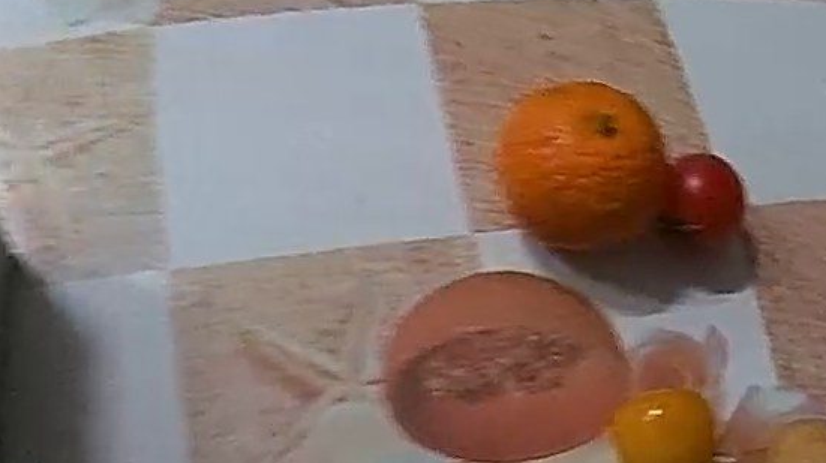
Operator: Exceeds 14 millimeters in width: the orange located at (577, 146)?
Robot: Yes.
